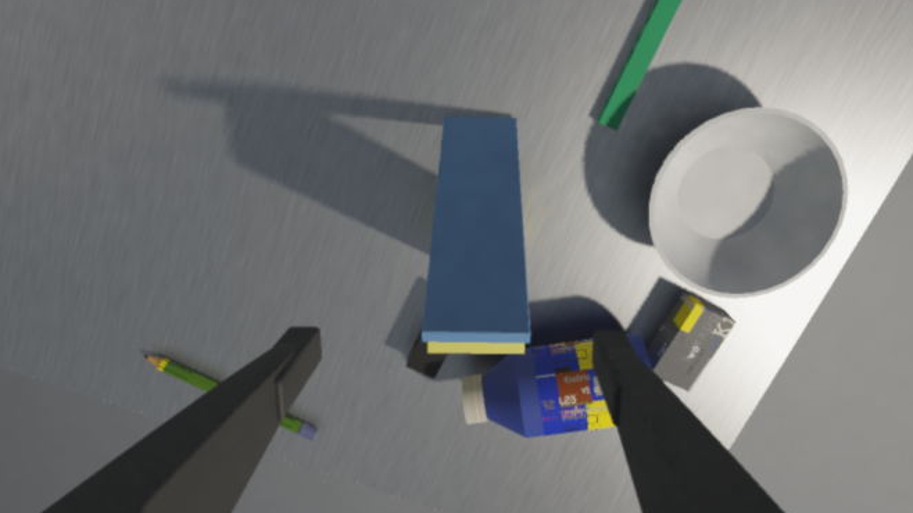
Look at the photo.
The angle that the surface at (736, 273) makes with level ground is 57 deg.
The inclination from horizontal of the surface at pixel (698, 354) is 0 deg.
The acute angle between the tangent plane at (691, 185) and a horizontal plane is 0 deg.
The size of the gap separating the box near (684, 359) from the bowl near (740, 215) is 0.017 m.
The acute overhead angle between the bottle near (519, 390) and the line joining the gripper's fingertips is 9 deg.
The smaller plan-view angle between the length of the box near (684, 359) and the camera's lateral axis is 64 deg.
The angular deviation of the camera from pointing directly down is 21 deg.
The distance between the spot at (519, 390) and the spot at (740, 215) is 0.180 m.
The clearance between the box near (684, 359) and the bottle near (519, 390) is 0.005 m.
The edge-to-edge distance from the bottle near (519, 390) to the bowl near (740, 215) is 0.047 m.
